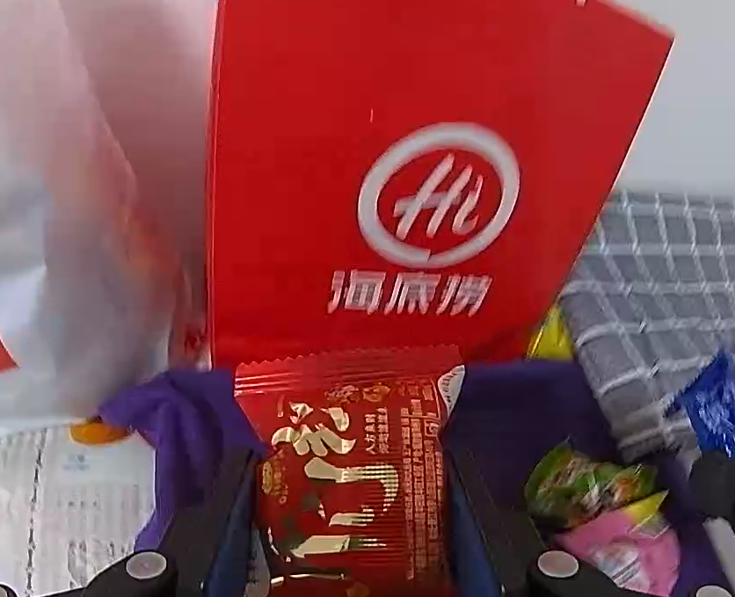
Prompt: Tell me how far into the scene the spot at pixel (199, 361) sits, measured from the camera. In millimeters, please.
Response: ~350 mm

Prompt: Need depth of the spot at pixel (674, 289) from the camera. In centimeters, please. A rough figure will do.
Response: ~44 cm

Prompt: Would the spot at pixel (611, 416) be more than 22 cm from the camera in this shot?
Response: yes

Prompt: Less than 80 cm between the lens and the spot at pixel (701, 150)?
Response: yes

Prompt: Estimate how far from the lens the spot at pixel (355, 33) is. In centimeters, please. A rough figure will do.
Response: ~20 cm

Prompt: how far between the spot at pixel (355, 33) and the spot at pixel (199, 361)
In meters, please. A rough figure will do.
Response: ~0.24 m

